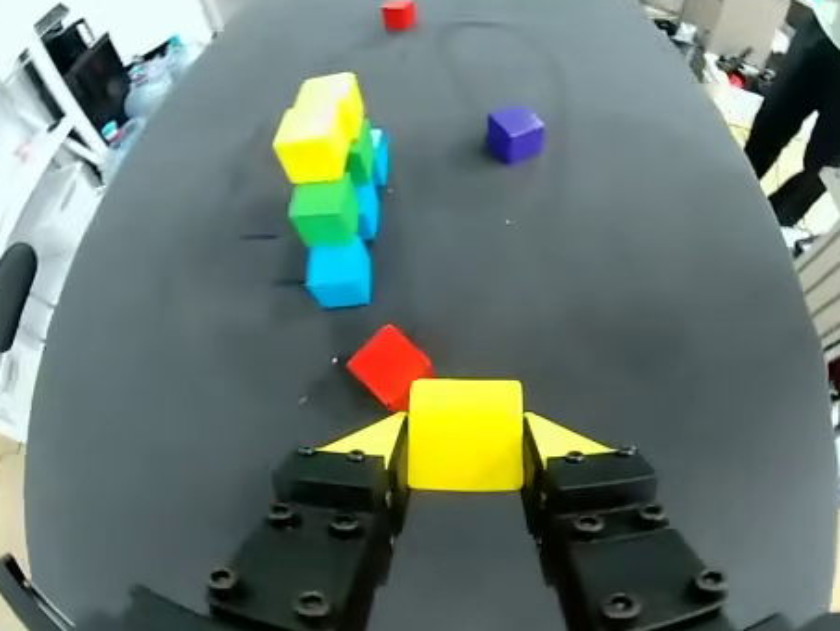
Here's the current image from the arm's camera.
In the camera image, which way should you move to go from the small yellow cube at 338,90 toward the purple cube at 514,130, right or left? -> right
If a tool sweeps the small yellow cube at 338,90 leftward in the camera image, does the small yellow cube at 338,90 get closer to the purple cube at 514,130? -> no
